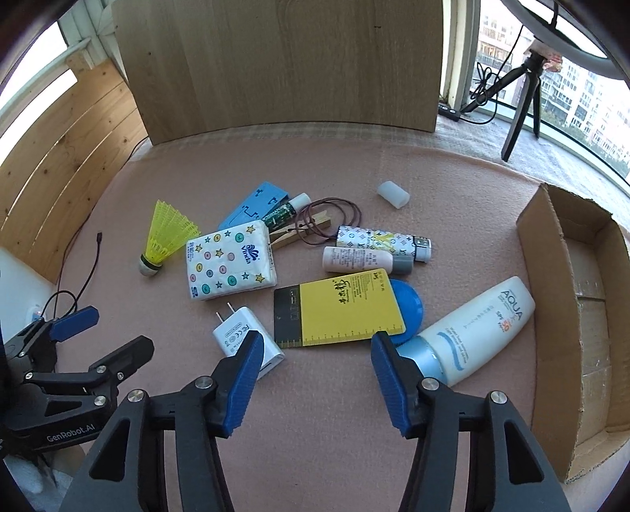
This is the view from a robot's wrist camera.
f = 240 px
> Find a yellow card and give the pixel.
339,311
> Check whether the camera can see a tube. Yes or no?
Yes
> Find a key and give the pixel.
No key visible
